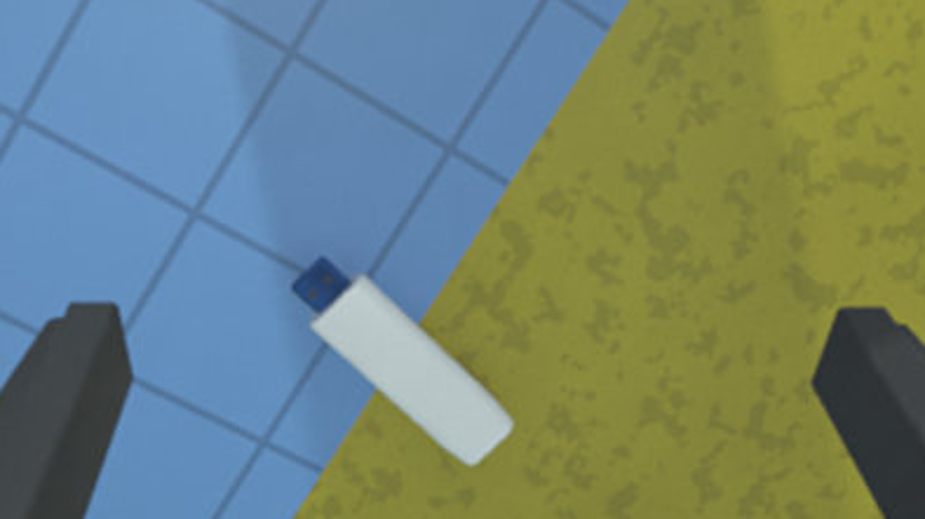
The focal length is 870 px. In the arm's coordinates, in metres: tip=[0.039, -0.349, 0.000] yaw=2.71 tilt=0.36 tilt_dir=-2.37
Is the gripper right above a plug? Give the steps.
Plug: at (402, 360)
Where the gripper would land: (414, 230)
Gap right in the image ~ -0.003 m
Gap up in the image ~ -0.023 m
Image right, in the arm's axes = (cos(yaw), sin(yaw)) = (cos(2.71), sin(2.71)) = (-0.908, 0.418)
Image up, in the arm's axes = (-sin(yaw), cos(yaw)) = (-0.418, -0.908)
Move = gap right * image right + gap up * image up = -0.003 * (-0.908, 0.418) + (-0.023) * (-0.418, -0.908) = (0.012, 0.020) m
Goal = tip + move = (0.039, -0.349) + (0.012, 0.020) = (0.051, -0.329) m
Length of the move = sqrt(0.012**2 + 0.020**2) = 0.023 m
Lined up (within 0.02 m)? 0.023 >= 0.02, so no
